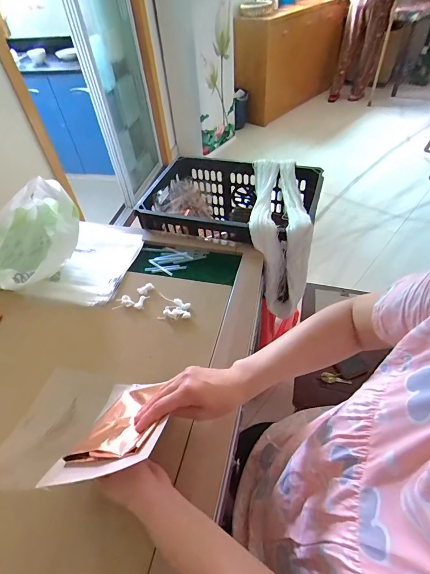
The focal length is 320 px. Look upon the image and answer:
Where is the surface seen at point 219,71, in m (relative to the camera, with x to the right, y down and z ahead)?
(0.036, -1.613, 2.395)

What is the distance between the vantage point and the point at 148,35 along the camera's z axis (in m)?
2.210

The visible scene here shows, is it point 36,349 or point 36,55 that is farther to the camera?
point 36,55

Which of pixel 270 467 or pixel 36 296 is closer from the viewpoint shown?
pixel 270 467

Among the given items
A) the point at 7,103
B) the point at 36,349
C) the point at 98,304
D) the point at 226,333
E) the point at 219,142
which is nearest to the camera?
the point at 36,349

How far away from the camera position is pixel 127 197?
236.5 centimetres

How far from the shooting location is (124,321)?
629 mm

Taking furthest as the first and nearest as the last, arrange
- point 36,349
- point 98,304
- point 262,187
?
point 262,187 > point 98,304 > point 36,349

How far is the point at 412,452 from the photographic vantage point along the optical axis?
28.0 cm

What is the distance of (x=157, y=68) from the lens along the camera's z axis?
225.8cm

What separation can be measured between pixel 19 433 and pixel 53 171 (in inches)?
48.00

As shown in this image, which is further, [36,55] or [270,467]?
[36,55]

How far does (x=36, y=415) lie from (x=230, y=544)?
35.9cm

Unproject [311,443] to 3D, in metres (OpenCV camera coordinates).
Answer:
(0.127, 0.204, 0.418)

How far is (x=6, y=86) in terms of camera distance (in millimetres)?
1154

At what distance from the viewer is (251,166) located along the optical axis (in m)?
0.929

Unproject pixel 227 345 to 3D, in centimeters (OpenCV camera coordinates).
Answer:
(2.9, 13.9, 76.5)

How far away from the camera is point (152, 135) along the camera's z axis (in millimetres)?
2511

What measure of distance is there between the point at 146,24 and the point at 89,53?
761mm

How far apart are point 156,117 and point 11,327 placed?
232.4 cm

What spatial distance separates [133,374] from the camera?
1.863 feet

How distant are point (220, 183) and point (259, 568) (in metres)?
0.914

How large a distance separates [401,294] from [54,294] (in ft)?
2.087
